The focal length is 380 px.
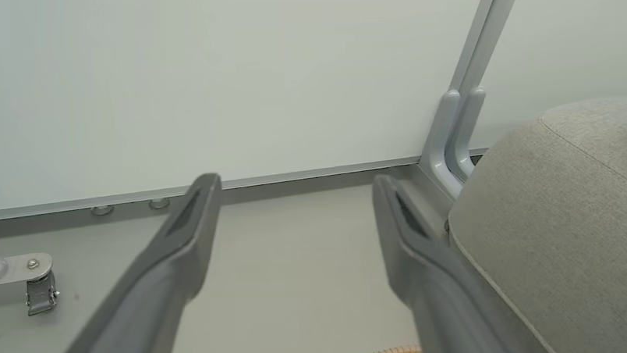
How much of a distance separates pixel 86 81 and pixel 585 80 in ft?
3.358

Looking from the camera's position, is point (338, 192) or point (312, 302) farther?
point (338, 192)

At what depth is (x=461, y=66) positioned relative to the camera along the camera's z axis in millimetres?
738

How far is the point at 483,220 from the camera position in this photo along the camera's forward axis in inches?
21.52

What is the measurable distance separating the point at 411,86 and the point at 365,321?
421mm

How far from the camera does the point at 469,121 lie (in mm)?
821

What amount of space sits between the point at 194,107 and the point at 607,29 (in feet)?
2.848

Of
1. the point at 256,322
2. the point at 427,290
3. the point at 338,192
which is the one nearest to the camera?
the point at 427,290

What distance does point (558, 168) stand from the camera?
18.03 inches

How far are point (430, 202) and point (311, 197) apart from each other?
25.6 centimetres

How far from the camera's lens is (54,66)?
0.460 metres

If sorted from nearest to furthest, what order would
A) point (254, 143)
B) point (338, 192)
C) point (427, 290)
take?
point (427, 290) → point (254, 143) → point (338, 192)

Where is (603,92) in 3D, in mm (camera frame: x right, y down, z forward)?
(709, -206, 956)

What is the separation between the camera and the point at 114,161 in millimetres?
576

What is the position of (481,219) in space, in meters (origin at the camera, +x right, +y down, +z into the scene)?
(0.234, 0.059, 0.549)

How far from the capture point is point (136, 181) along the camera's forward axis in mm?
615

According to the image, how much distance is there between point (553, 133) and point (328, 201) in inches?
16.87

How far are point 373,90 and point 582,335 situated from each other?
457 millimetres

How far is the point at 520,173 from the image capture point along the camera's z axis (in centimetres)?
49.4

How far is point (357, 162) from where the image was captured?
785 millimetres

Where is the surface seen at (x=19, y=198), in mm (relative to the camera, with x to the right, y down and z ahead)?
(-456, 35, 552)

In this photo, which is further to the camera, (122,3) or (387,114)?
(387,114)

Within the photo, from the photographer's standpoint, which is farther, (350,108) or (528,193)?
(350,108)
